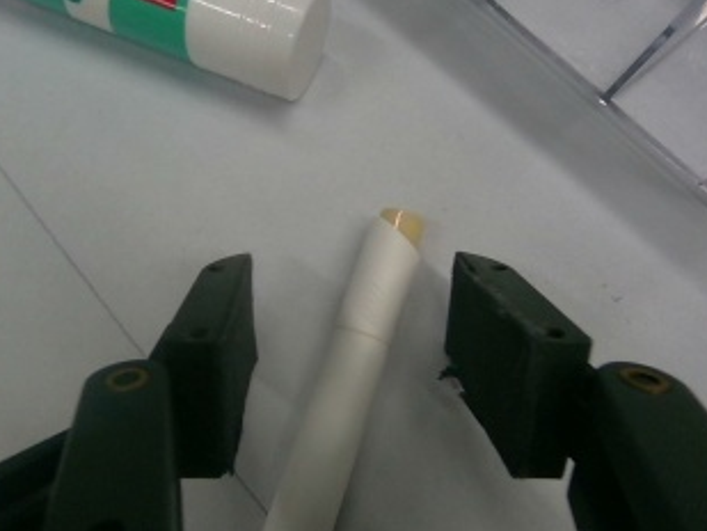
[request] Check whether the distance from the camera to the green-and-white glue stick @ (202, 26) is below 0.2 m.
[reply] Yes
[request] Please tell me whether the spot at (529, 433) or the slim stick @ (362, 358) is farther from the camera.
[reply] The slim stick @ (362, 358)
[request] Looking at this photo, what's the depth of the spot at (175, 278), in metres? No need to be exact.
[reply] 0.11 m
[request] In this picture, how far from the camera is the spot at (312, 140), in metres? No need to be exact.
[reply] 0.12 m
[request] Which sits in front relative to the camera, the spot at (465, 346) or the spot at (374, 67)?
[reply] The spot at (465, 346)
